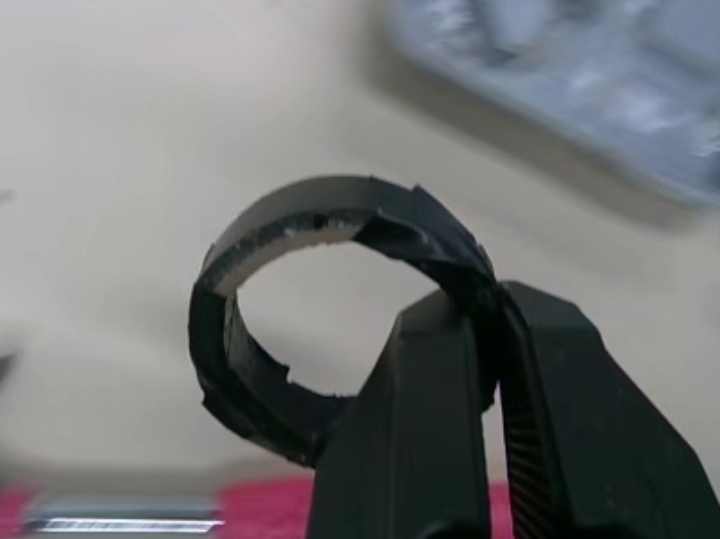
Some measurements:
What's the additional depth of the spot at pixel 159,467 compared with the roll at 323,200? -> 10.2 centimetres
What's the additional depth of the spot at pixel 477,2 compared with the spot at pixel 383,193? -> 9.2 centimetres
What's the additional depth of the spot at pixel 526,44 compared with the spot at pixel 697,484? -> 12.0 centimetres
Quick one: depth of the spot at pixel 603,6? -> 18.5 centimetres
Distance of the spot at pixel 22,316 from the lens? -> 18.9 centimetres
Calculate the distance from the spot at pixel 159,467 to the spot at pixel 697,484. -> 15.4 centimetres
